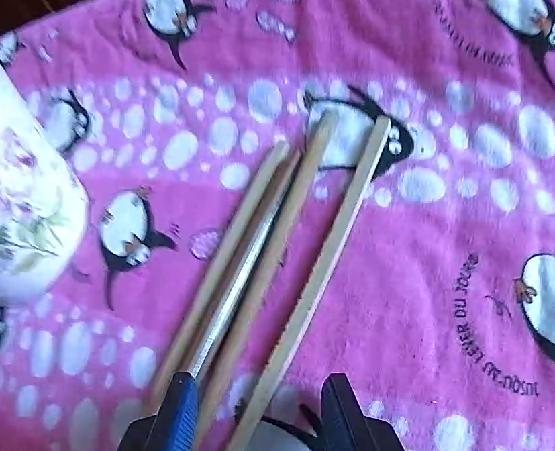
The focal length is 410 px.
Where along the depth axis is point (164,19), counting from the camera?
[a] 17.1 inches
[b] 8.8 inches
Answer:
[b]
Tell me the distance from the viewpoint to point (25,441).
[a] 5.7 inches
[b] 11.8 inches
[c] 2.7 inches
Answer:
[a]
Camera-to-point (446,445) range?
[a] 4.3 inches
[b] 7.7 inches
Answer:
[a]
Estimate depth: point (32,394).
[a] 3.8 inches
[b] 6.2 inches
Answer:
[b]
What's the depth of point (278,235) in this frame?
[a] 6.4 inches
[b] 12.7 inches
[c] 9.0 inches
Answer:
[a]
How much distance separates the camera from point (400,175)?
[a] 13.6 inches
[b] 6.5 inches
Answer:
[b]
